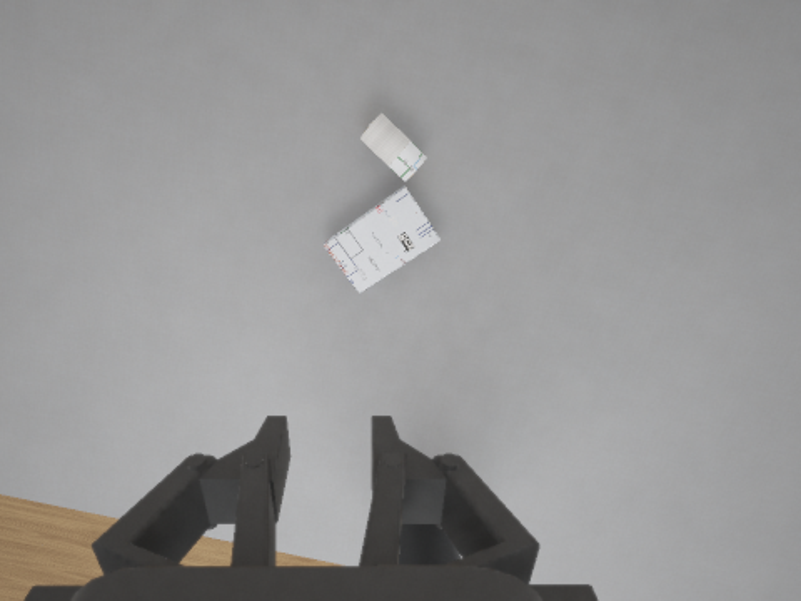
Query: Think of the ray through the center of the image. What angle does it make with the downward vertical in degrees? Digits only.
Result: 20
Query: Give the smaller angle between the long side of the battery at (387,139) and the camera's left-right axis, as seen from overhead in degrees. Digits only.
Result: 44
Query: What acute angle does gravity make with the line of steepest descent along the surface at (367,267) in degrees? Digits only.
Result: 90
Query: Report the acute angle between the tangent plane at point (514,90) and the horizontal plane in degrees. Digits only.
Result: 0
